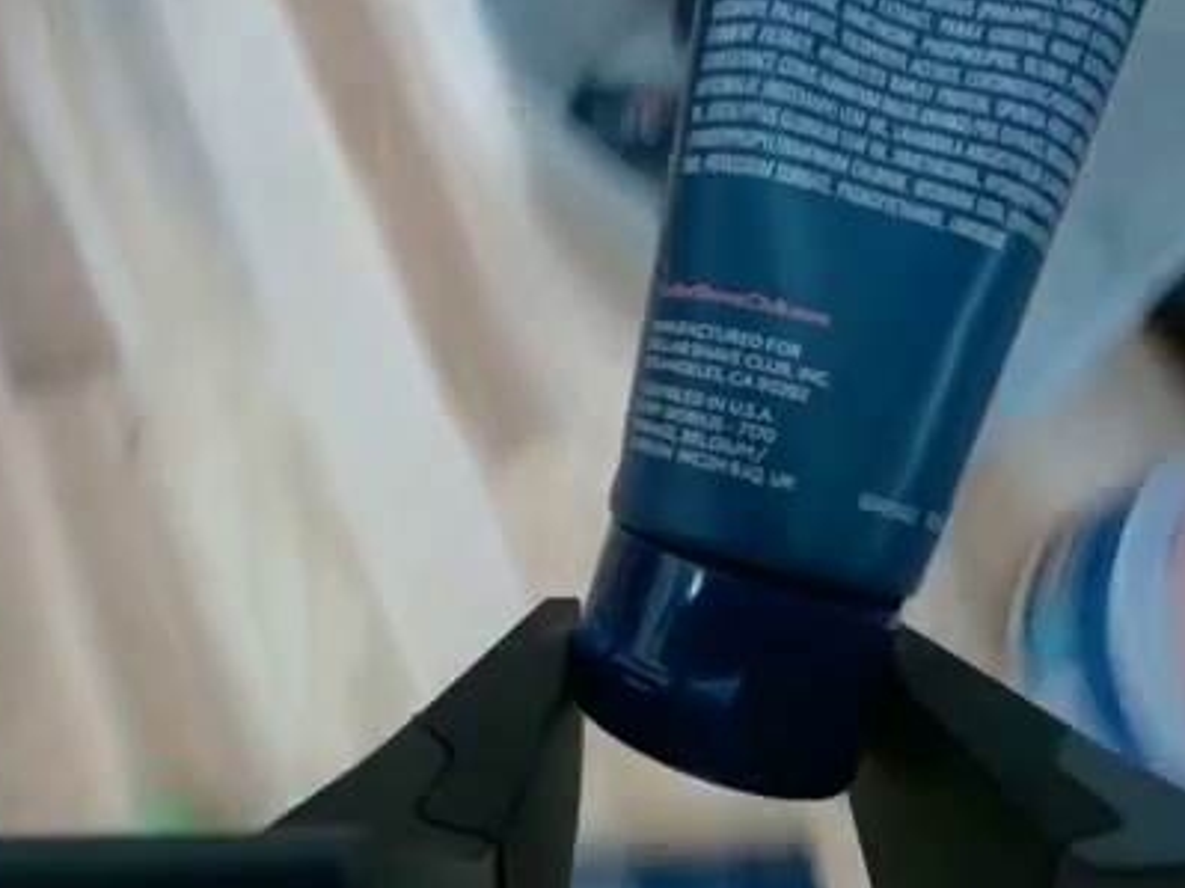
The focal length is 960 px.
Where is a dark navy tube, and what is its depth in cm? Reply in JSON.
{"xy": [907, 60], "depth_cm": 7.6}
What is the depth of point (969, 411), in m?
0.08
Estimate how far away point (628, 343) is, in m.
0.33
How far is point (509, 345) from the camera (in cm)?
32.6
